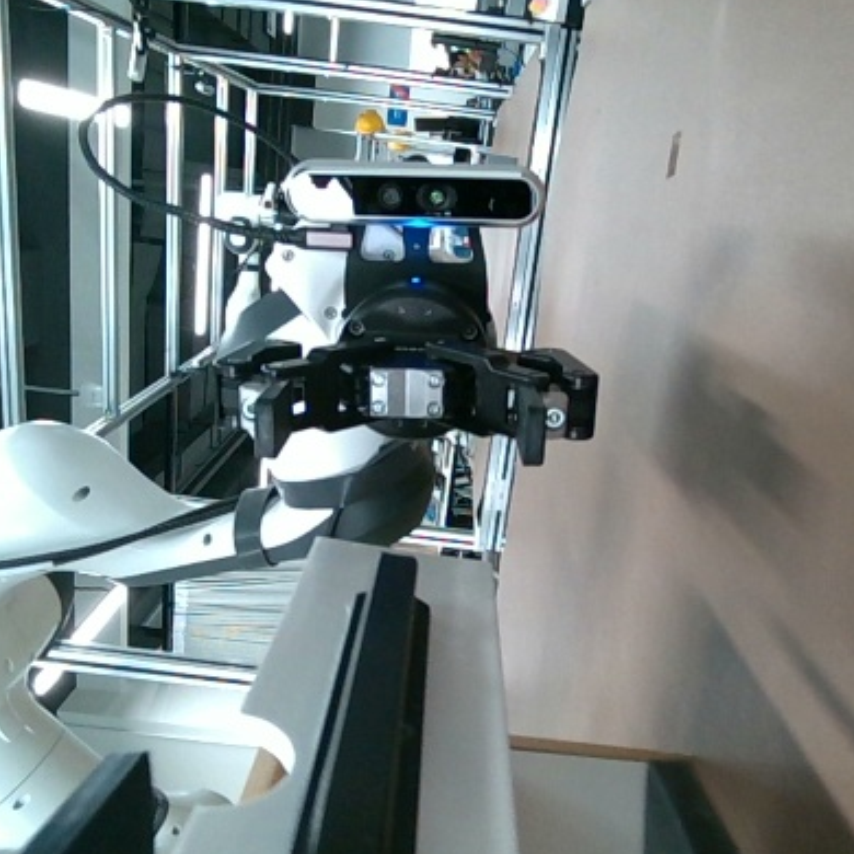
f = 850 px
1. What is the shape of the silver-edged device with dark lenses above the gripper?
It is an elongated bar with rounded ends.
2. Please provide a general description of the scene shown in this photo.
The photo shows white robotic equipment with black parts beside a plain, light brown surface. A black two-fingered gripper appears near the centre, and metal framing and bright strip lights are visible behind it. The view appears to be turned on its side.
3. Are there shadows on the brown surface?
Yes, there are shadows on the brown surface.
4. how far is the hand from the point at (x=368, y=815) at the finger tips
2.3 cm.
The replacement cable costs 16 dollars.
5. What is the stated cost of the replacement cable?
16 dollars
